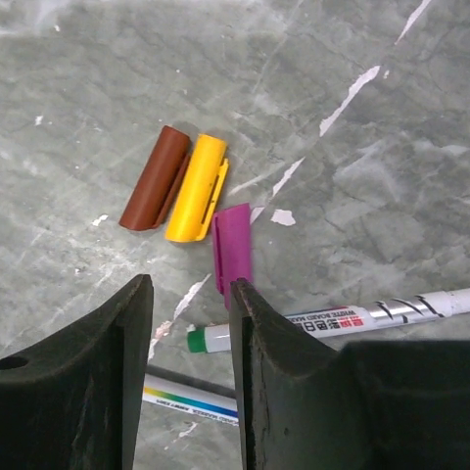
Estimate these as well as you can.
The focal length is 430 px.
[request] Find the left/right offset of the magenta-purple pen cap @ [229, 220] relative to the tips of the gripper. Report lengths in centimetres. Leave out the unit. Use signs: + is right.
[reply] 1.4
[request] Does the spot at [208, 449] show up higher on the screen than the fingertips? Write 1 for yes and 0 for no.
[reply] 0
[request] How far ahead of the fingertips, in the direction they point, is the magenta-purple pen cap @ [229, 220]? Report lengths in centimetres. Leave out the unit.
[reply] 2.4
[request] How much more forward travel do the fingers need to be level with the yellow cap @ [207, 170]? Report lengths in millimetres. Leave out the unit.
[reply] 36
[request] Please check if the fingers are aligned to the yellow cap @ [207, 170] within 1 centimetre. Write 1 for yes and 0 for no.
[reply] 0
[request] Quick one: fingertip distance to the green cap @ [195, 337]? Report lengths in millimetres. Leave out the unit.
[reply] 32
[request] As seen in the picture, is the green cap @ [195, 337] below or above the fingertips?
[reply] below
